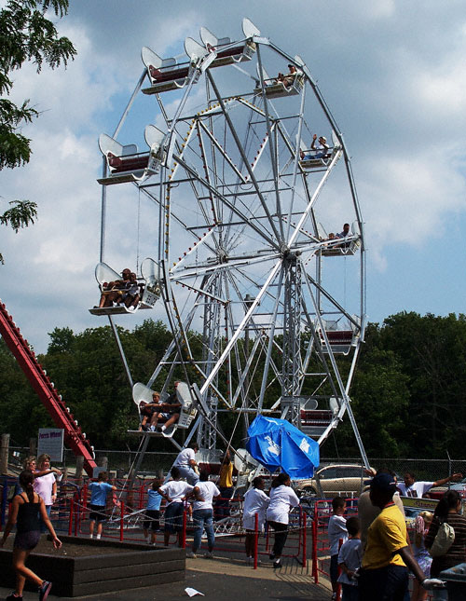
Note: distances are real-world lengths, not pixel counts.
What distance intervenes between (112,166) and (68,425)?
8588mm

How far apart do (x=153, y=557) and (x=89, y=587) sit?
1199 millimetres

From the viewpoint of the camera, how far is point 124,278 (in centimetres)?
1933

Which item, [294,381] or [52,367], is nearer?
[294,381]

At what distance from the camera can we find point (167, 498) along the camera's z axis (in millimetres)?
13633

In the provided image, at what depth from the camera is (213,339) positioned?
83.2ft

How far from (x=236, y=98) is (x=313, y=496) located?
40.4ft

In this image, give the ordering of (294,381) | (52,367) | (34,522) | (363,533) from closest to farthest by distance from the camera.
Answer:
(363,533) < (34,522) < (294,381) < (52,367)

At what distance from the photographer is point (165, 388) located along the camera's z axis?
71.0 feet

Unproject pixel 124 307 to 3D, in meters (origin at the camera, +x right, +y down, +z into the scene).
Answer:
(-2.64, 0.18, 18.89)

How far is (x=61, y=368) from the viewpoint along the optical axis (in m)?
68.2

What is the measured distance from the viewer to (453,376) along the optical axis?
53.6 meters

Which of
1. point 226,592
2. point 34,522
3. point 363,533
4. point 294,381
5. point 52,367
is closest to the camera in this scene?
point 363,533

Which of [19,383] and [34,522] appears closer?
[34,522]

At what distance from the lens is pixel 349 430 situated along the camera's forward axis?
49.1 m

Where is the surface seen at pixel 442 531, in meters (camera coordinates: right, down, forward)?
(1.98, 2.19, 7.36)

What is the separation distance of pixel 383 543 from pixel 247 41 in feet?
62.7

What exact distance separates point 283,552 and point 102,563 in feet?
18.8

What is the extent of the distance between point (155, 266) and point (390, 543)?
45.1 ft

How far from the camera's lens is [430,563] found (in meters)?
8.59

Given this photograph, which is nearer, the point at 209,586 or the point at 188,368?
the point at 209,586

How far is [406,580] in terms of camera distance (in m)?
5.95

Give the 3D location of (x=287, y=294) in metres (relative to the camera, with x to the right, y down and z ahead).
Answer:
(1.66, -0.17, 23.62)
